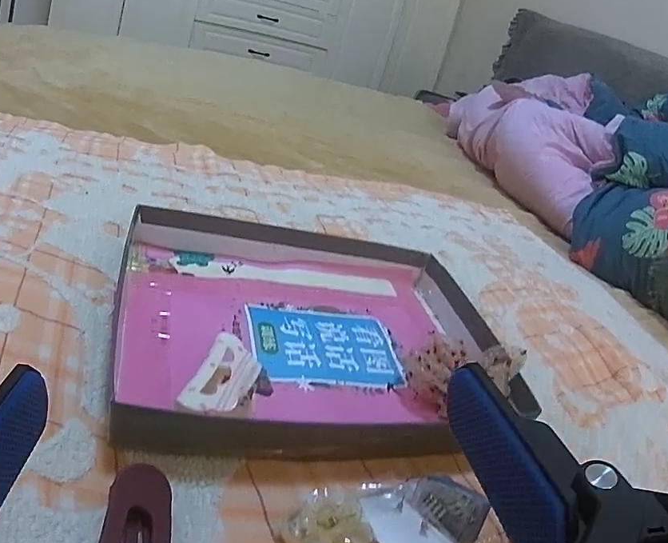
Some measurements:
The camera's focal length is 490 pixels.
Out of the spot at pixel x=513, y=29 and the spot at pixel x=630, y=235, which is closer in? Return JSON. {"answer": "spot at pixel x=630, y=235"}
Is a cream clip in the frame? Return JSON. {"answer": true}
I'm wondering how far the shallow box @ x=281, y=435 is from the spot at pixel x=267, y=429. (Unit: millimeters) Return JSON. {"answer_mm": 11}
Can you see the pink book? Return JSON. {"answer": true}
